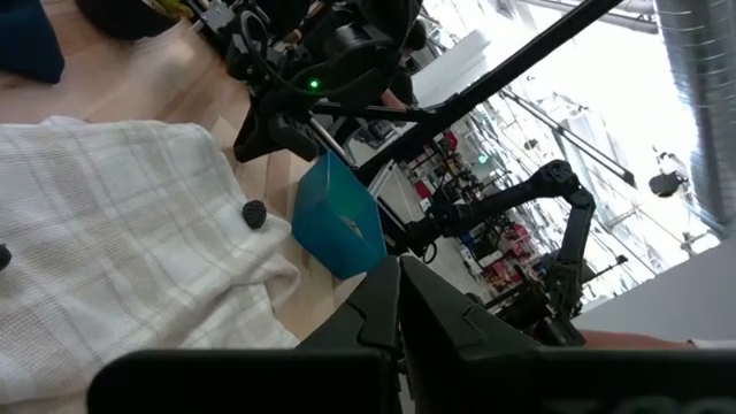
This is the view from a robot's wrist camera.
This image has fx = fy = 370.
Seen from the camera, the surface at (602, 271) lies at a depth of 378 cm.
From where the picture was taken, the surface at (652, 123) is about 324 cm away.
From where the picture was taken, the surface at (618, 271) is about 372 cm away.
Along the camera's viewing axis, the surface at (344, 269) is 51 cm out.
